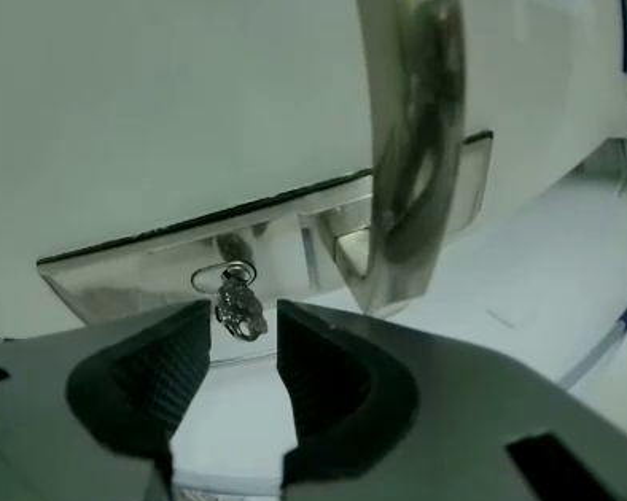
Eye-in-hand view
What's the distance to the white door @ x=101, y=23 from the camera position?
4.4 centimeters.
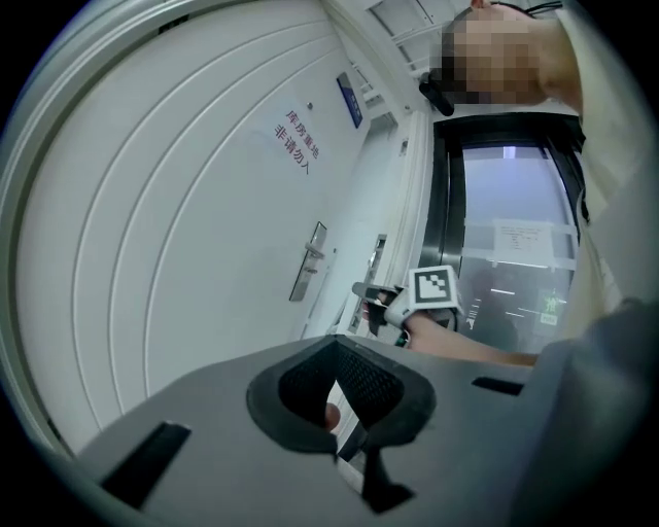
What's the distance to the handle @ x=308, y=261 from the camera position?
62.6 centimeters.
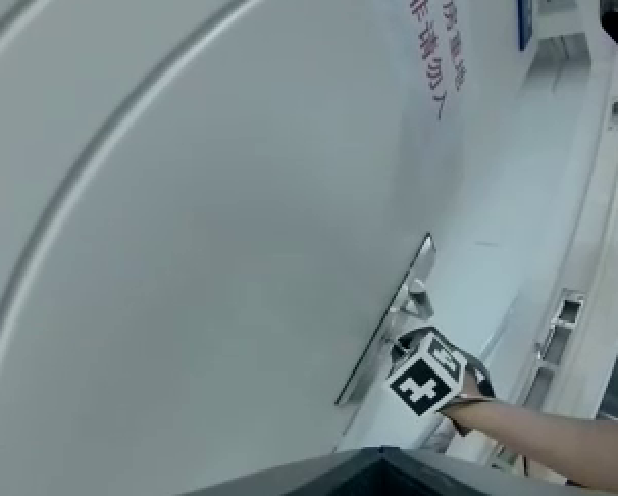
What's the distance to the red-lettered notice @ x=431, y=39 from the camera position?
35.3 centimeters.
